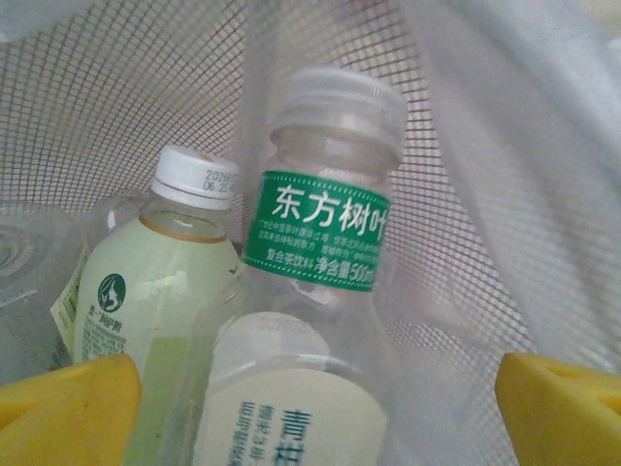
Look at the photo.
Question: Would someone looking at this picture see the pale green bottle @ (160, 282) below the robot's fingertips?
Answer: No.

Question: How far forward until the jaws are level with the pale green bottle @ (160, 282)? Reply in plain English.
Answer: I'd say 43 mm.

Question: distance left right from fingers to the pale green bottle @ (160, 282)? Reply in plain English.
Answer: From here, 55 mm to the left.

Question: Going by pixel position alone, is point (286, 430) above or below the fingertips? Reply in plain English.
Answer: In the 2D image, point (286, 430) is below the fingertips.

